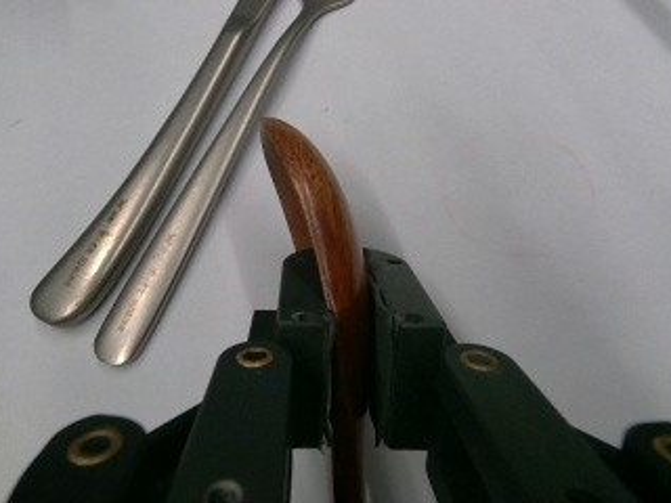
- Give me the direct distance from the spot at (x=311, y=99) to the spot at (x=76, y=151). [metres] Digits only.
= 0.079
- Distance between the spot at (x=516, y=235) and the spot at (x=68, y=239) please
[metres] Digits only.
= 0.128
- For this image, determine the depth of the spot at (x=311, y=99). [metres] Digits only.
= 0.143
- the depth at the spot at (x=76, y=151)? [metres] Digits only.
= 0.142
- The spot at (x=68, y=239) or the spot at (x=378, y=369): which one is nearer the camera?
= spot at (x=378, y=369)
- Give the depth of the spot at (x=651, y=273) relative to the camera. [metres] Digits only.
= 0.117
